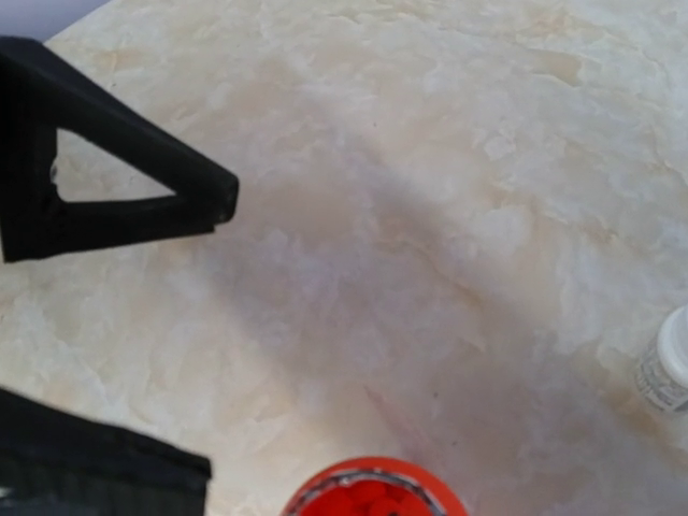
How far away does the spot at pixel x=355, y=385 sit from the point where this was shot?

9.3 inches

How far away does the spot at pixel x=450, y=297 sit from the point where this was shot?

9.8 inches

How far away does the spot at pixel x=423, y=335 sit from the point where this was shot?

9.6 inches

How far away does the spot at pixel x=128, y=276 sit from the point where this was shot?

11.2 inches

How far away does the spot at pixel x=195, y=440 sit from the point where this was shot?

9.2 inches

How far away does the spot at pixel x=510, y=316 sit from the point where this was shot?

9.5 inches

